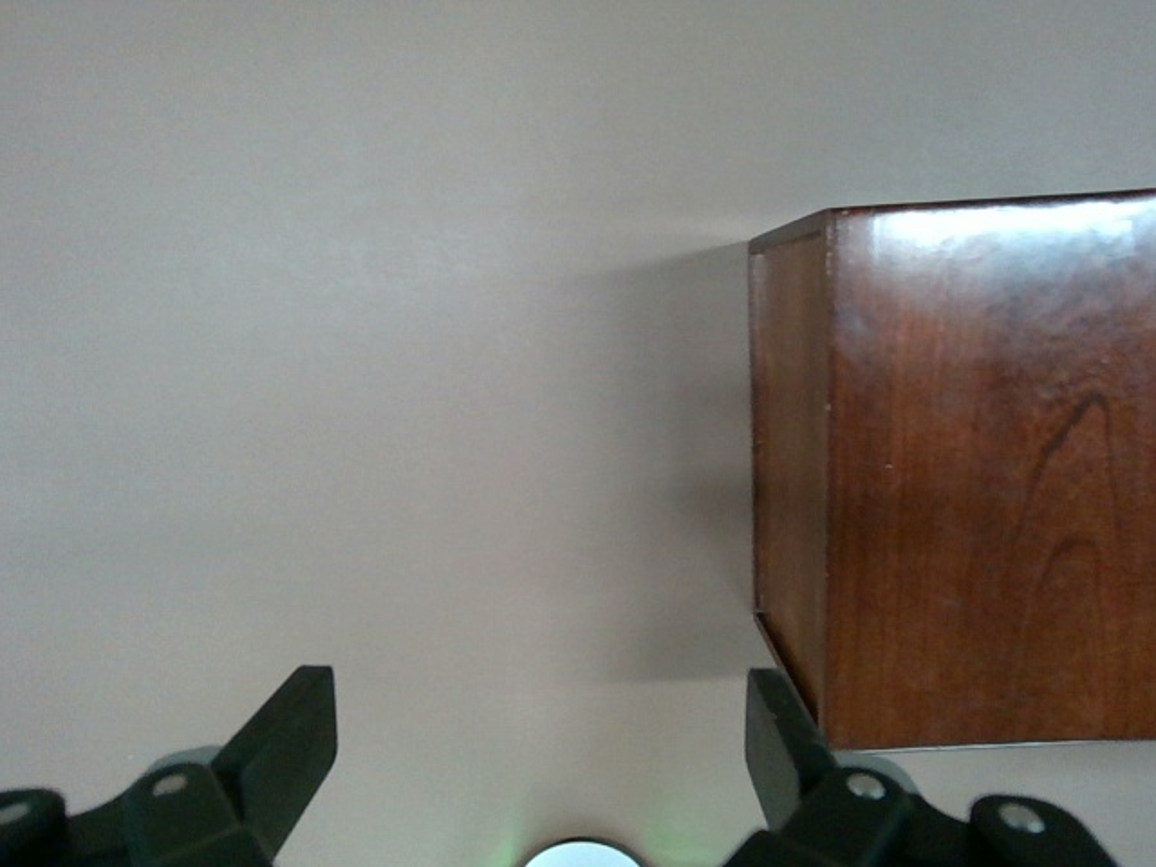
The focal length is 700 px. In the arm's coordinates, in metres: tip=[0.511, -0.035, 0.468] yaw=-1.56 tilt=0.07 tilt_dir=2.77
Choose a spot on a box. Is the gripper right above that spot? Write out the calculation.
Box: pixel (978, 470)
Spot straight below the gripper: (586, 430)
Gap right in the image ≈ 0.241 m
Gap up in the image ≈ 0.000 m
Image right, in the arm's axes = (cos(yaw), sin(yaw)) = (cos(-1.56), sin(-1.56)) = (0.011, -1.000)
Image up, in the arm's axes = (-sin(yaw), cos(yaw)) = (1.000, 0.011)
Move = gap right × image right + gap up × image up = 0.241 × (0.011, -1.000) + 0.000 × (1.000, 0.011) = (0.003, -0.241) m
New position = tip + move = (0.511, -0.035) + (0.003, -0.241) = (0.514, -0.276) m
Length of the move = √(0.003² + (-0.241)²) = 0.241 m
Lined up (within 0.02 m)? 0.241 ≥ 0.02, so no
